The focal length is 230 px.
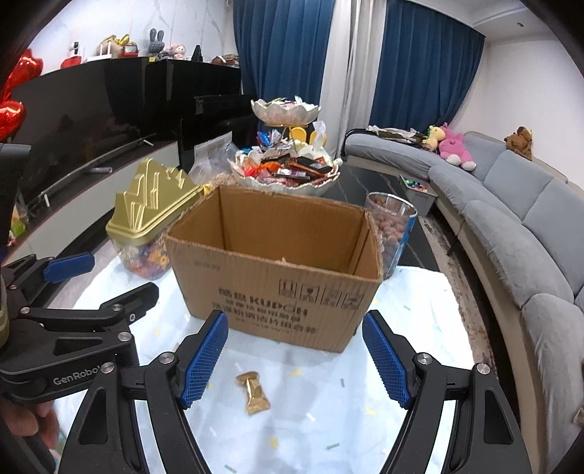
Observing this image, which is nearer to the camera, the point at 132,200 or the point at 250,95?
the point at 132,200

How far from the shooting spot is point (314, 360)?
279 millimetres

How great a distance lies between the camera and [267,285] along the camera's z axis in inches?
8.75

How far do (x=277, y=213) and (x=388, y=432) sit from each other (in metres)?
0.35

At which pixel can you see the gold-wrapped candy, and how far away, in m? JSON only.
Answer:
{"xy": [253, 393], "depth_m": 0.224}

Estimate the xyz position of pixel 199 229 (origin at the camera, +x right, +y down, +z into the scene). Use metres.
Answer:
(-0.136, -0.031, 0.300)

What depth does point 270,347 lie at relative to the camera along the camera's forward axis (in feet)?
0.95

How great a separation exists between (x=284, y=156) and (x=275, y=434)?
2.054 ft

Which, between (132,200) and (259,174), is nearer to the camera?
(132,200)

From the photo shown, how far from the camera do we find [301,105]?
47.7 centimetres

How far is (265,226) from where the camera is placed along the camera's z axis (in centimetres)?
35.5

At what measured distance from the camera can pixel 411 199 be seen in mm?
1514

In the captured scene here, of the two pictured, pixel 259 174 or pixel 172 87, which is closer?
pixel 259 174

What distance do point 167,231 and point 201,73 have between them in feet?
7.29

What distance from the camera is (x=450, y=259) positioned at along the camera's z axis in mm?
1176

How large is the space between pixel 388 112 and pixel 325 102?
2.423ft

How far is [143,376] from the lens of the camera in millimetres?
62

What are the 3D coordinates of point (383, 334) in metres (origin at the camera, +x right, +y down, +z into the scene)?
(0.042, 0.040, 0.096)
